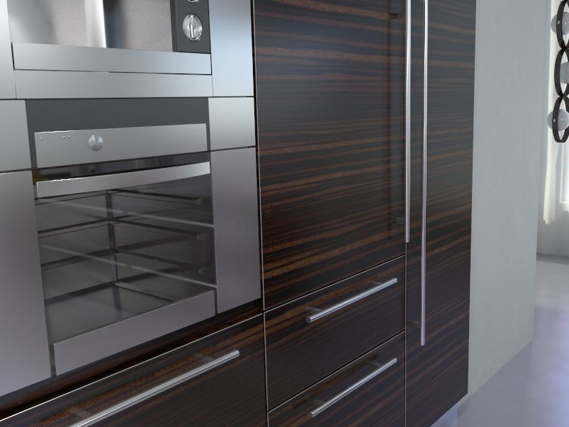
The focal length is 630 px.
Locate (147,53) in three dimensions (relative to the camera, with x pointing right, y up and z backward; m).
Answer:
(-0.30, 0.35, -1.38)

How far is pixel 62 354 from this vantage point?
129 cm

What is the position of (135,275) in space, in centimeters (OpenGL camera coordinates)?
(-33, -14, -141)

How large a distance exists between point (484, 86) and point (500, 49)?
0.86 feet

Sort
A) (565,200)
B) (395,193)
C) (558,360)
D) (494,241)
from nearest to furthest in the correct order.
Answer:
(395,193) → (494,241) → (558,360) → (565,200)

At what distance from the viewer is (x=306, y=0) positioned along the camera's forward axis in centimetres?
177

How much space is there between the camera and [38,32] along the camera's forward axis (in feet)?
4.80

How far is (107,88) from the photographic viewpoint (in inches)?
51.5

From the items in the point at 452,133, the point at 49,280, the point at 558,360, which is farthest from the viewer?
the point at 558,360

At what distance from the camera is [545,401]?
304 cm

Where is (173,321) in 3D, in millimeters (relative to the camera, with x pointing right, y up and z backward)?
(-262, -256, -1506)

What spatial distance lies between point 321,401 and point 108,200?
1012 mm

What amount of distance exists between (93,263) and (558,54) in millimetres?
4066

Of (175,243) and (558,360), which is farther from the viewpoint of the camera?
(558,360)

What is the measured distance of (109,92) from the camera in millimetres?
1313

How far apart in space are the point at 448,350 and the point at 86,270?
1.87 metres

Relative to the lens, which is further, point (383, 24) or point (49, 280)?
point (383, 24)

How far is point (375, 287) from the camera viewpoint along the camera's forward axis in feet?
6.96

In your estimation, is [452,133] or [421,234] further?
[452,133]

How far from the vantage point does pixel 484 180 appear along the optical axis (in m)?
3.02

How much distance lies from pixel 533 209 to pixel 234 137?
8.40 ft

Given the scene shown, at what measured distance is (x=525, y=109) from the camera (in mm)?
3372

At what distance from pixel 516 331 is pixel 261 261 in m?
2.37
